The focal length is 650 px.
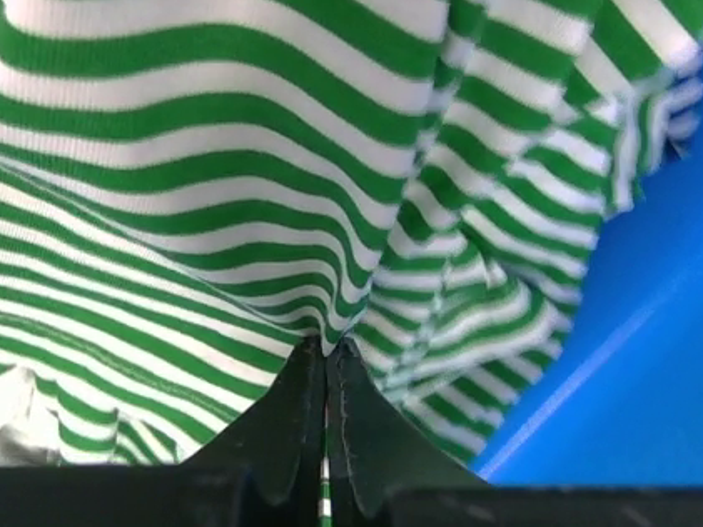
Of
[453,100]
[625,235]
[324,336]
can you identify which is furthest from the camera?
[625,235]

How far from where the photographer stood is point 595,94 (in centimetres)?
11.5

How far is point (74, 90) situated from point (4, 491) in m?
0.07

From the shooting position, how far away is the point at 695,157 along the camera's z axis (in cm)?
18.2

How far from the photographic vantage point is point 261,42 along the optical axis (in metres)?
0.09

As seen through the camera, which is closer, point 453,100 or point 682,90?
point 453,100

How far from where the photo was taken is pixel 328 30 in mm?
93

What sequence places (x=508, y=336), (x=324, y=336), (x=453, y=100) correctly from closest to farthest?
(x=453, y=100), (x=324, y=336), (x=508, y=336)

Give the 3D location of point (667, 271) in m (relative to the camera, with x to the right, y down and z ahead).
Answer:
(0.091, 0.002, 0.191)

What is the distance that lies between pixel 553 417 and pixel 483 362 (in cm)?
4.1

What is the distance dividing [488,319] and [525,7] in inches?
3.20

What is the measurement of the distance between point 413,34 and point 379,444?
57 mm

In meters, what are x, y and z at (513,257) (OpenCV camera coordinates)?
(0.039, -0.001, 0.159)

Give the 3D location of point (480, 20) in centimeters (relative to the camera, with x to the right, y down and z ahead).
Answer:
(1.9, -3.7, 10.0)

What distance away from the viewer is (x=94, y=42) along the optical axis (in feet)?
0.28

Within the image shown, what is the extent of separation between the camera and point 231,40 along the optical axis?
0.09 m

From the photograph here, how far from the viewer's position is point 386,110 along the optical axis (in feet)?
0.33

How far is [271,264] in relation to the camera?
4.84 inches

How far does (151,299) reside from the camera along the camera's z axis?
14.1 centimetres

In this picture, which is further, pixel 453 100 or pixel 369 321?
pixel 369 321

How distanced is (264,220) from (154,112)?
0.097 ft

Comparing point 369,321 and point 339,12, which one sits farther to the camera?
point 369,321
